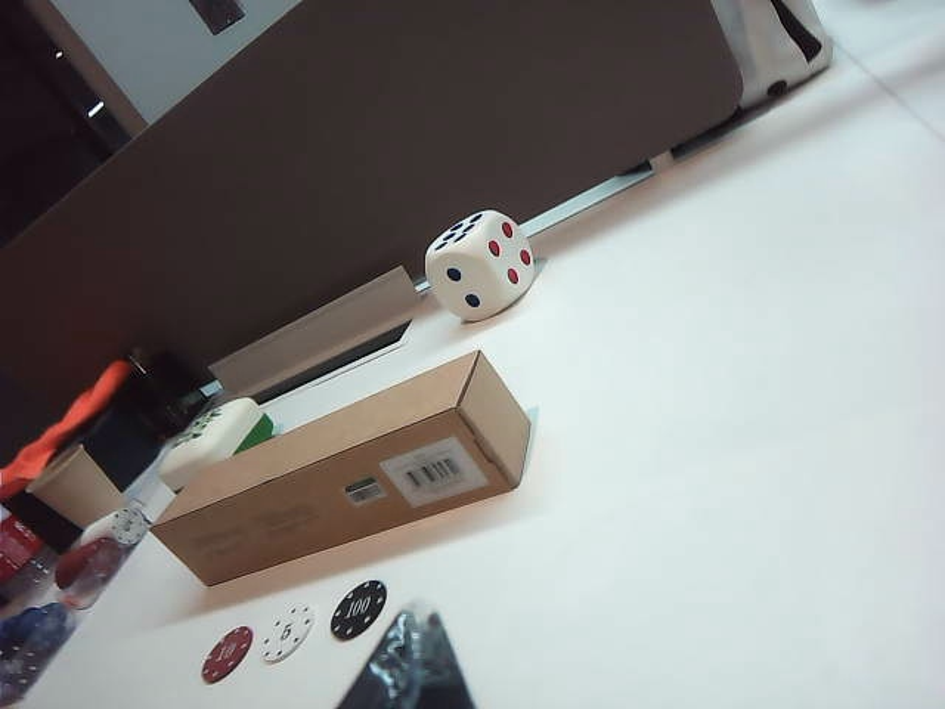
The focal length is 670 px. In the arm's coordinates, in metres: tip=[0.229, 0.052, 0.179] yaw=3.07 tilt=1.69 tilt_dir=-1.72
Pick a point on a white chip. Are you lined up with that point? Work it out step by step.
White chip: at (291, 631)
Where the gripper would land if lowered straight down: below the picture
Gap right in the picture ≈ -0.225 m
Gap up in the picture ≈ 0.239 m
Picture right, in the arm's axes = (cos(yaw), sin(yaw)) = (cos(3.07), sin(3.07)) = (-0.997, 0.072)
Picture up, in the arm's axes = (-sin(yaw), cos(yaw)) = (-0.072, -0.997)
Move = gap right × picture right + gap up × picture up = -0.225 × (-0.997, 0.072) + 0.239 × (-0.072, -0.997) = (0.207, -0.254) m
Goal = tip + move = (0.229, 0.052) + (0.207, -0.254) = (0.436, -0.202) m
Distance to move = √(0.207² + (-0.254)²) = 0.328 m
Lined up (within 0.02 m)? 0.328 ≥ 0.02, so no
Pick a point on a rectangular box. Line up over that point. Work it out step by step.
Rectangular box: at (341, 479)
Where the gripper would land if lowered straight down: below the picture
Gap right in the picture ≈ -0.164 m
Gap up in the picture ≈ 0.292 m
Picture right, in the arm's axes = (cos(yaw), sin(yaw)) = (cos(3.07), sin(3.07)) = (-0.997, 0.072)
Picture up, in the arm's axes = (-sin(yaw), cos(yaw)) = (-0.072, -0.997)
Move = gap right × picture right + gap up × picture up = -0.164 × (-0.997, 0.072) + 0.292 × (-0.072, -0.997) = (0.142, -0.303) m
Goal = tip + move = (0.229, 0.052) + (0.142, -0.303) = (0.371, -0.251) m
Distance to move = √(0.142² + (-0.303)²) = 0.335 m
Lined up before the move (within 0.02 m)? 0.335 ≥ 0.02, so no
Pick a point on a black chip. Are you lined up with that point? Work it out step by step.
Black chip: at (358, 609)
Where the gripper would land if lowered straight down: below the picture
Gap right in the picture ≈ -0.173 m
Gap up in the picture ≈ 0.228 m
Picture right, in the arm's axes = (cos(yaw), sin(yaw)) = (cos(3.07), sin(3.07)) = (-0.997, 0.072)
Picture up, in the arm's axes = (-sin(yaw), cos(yaw)) = (-0.072, -0.997)
Move = gap right × picture right + gap up × picture up = -0.173 × (-0.997, 0.072) + 0.228 × (-0.072, -0.997) = (0.156, -0.240) m
Goal = tip + move = (0.229, 0.052) + (0.156, -0.240) = (0.385, -0.188) m
Distance to move = √(0.156² + (-0.240)²) = 0.286 m
Lined up (within 0.02 m)? 0.286 ≥ 0.02, so no
